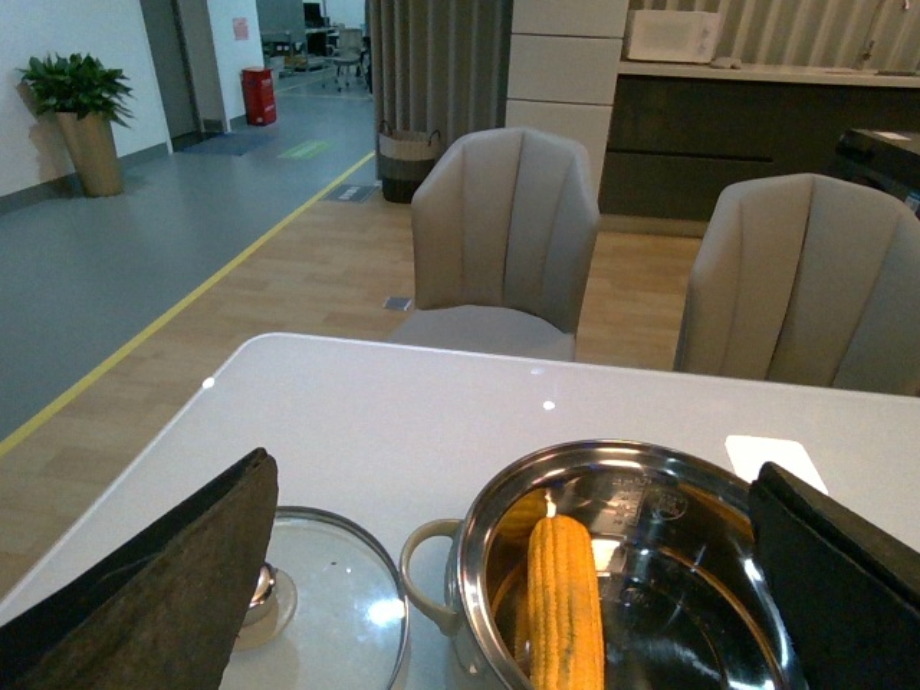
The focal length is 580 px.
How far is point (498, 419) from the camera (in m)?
0.703
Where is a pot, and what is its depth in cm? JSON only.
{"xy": [687, 610], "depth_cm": 41.8}
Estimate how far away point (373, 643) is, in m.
0.439
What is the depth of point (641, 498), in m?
0.429
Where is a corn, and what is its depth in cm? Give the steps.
Pixel: (564, 603)
Endpoints: (528, 604), (598, 601)
Size in the image = √((598 - 528)² + (604 - 601)²) = 70 px
True size ≈ 4.3 cm
Depth = focal length · true size / size in the image = 580 · 4.3 / 70 = 35.6 cm
